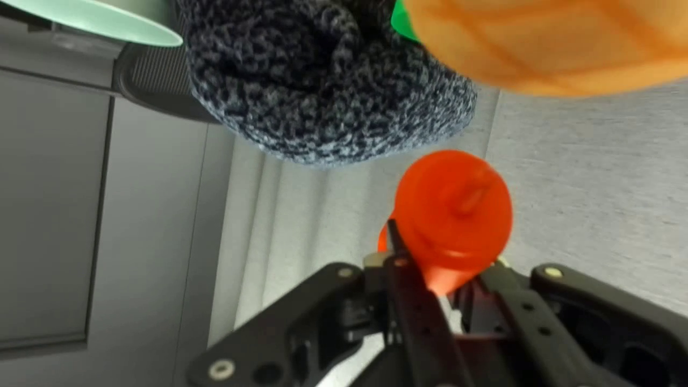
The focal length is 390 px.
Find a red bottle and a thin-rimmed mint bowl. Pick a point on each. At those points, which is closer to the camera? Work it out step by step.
Red bottle: at (451, 206), depth: about 11.8 cm
Thin-rimmed mint bowl: at (107, 21), depth: about 44.0 cm
Depths: 11.8 < 44.0
Closer: red bottle
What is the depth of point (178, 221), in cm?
196.1
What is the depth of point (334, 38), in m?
0.33
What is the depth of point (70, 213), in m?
1.74
